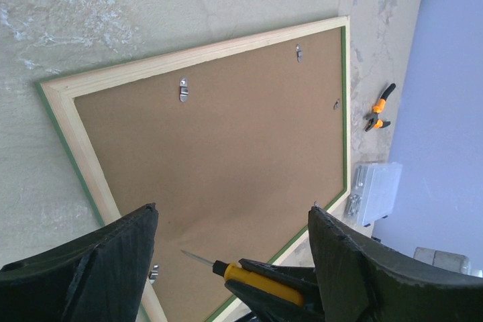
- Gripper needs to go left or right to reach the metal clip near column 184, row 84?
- left
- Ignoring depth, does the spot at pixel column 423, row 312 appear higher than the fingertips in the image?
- no
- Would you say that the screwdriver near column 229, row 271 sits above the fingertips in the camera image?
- no
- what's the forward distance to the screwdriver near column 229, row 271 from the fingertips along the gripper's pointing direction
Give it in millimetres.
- 17 mm
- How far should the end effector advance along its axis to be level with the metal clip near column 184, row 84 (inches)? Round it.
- 6 in
